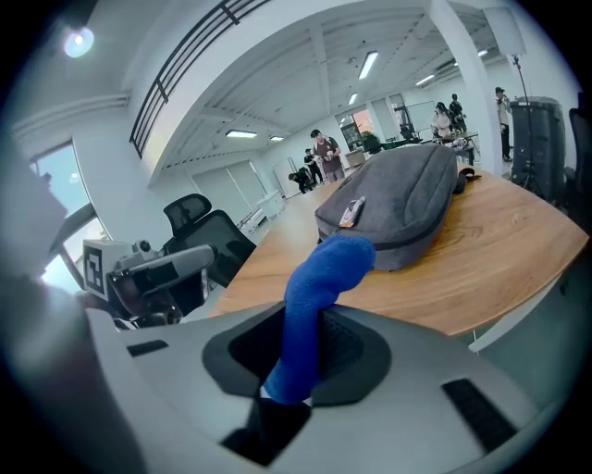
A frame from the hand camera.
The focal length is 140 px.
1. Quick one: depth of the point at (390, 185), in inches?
9.6 in.
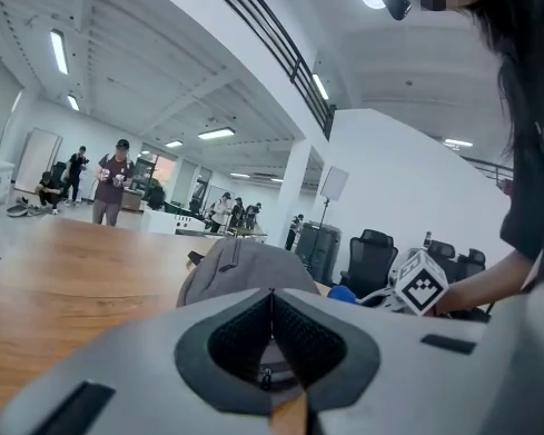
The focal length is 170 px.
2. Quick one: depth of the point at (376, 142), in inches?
112.1 in.
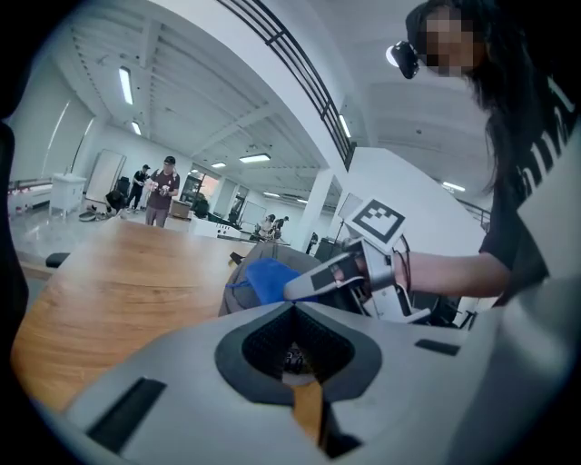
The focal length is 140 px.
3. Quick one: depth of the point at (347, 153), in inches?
134.3 in.
